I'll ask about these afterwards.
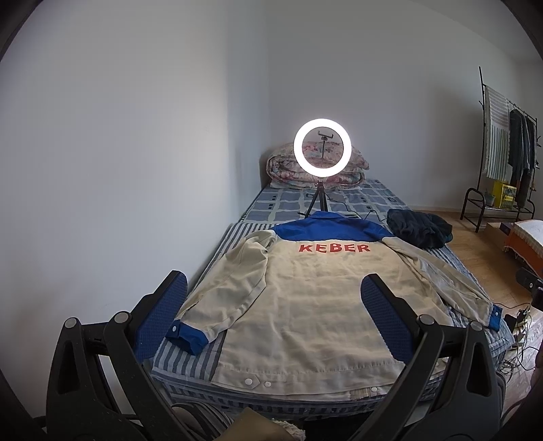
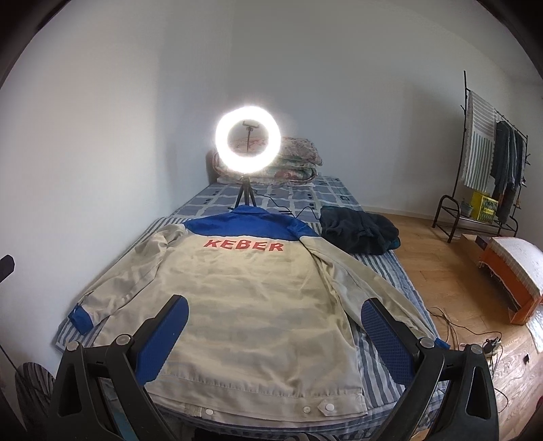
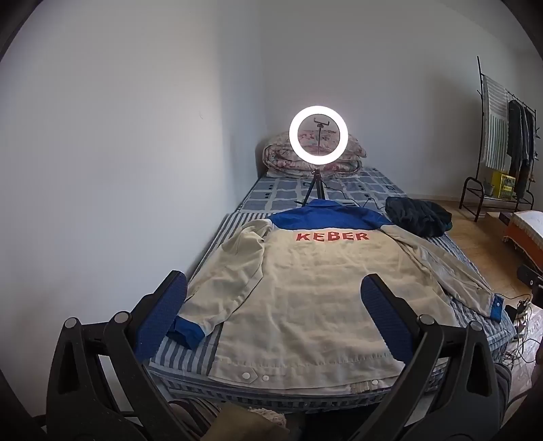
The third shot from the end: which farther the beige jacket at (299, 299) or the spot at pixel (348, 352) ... the beige jacket at (299, 299)
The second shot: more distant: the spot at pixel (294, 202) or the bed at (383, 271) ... the spot at pixel (294, 202)
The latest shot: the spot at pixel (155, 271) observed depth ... 0.43 m
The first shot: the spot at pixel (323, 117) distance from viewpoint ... 1.67 m
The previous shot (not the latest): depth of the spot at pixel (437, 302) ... 0.84 m
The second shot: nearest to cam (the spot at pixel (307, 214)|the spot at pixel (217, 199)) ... the spot at pixel (307, 214)
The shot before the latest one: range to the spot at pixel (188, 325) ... 0.38 m
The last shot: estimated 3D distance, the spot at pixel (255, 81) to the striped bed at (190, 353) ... 1.55 m
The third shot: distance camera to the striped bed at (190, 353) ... 0.33 m
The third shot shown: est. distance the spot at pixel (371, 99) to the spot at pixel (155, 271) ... 1.97 m
